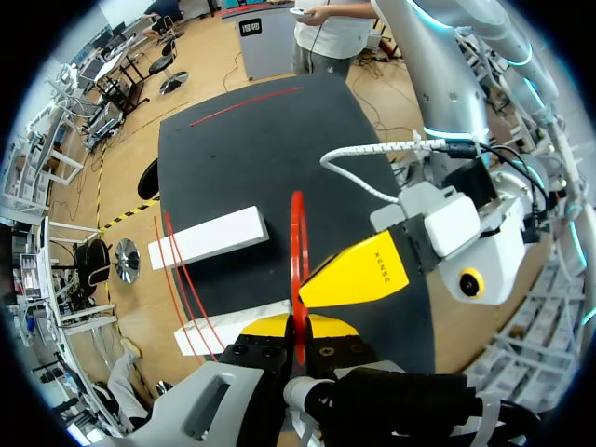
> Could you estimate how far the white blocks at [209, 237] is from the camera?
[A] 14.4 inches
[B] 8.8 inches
A
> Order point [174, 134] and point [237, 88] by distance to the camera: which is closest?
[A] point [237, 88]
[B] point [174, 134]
B
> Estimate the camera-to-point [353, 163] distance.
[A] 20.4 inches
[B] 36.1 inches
A
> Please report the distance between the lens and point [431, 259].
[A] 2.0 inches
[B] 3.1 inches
B
